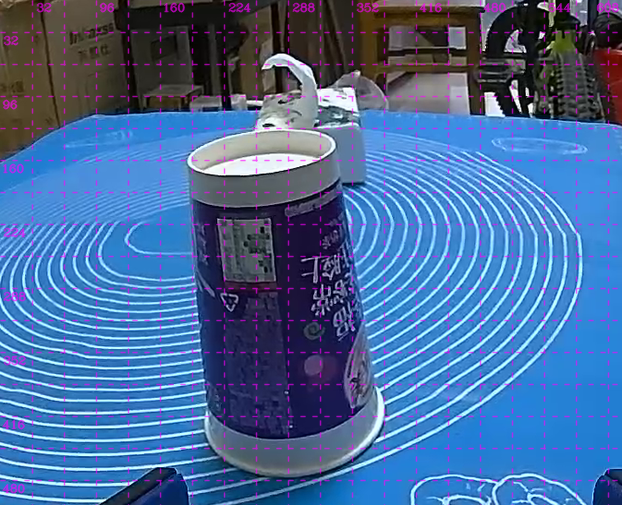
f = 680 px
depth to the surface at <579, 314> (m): 0.361
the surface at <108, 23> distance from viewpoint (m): 1.105
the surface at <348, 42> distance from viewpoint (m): 2.124
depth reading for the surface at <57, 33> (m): 1.013
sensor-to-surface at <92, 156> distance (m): 0.720
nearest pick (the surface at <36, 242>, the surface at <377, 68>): surface at <36, 242>
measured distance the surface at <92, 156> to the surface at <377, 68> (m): 1.499
